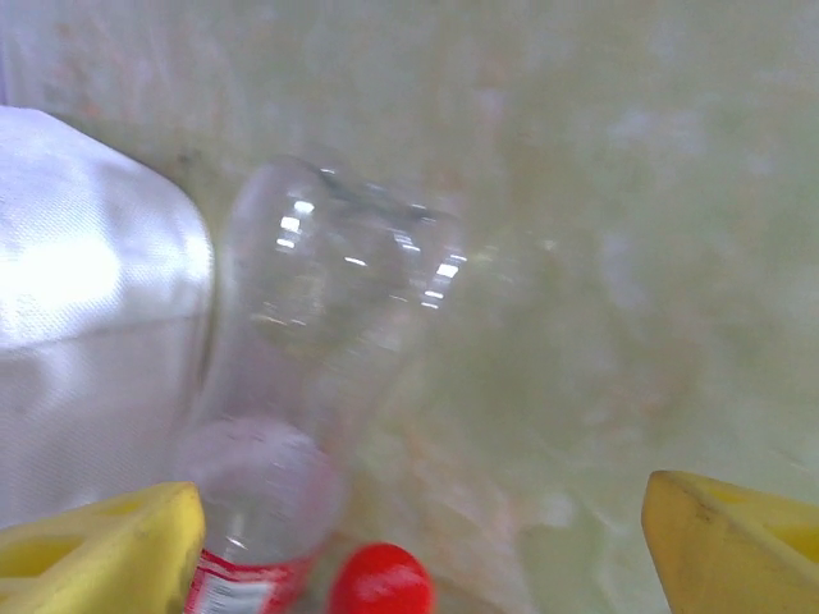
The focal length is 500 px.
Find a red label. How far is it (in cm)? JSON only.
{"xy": [225, 587], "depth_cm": 15.6}
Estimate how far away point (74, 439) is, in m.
0.204
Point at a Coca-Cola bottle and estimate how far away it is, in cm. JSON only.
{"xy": [337, 267], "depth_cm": 18.1}
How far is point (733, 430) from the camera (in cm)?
11.5
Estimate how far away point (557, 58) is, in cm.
12.5
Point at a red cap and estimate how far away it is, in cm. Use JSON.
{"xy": [381, 581], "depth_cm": 14.5}
